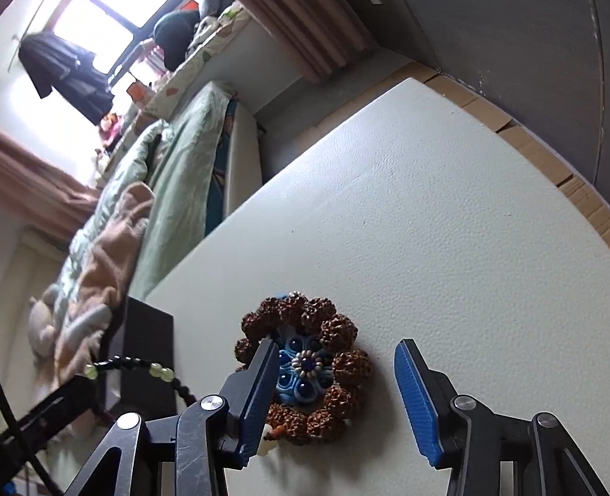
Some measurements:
If I'm looking through this camera, how far away is the surface at column 307, row 238, in inches?
The surface at column 307, row 238 sits about 8.1 inches away.
How far does the surface at column 396, row 182 lie from the point of view of this shot, in inches?
The depth is 6.9 inches.
Report the depth value at the surface at column 468, row 76. Report lengths in inches.
It's roughly 27.6 inches from the lens.
Estimate the camera's range to the surface at column 291, row 23. Report lengths in inches.
The camera is 43.4 inches from the surface at column 291, row 23.
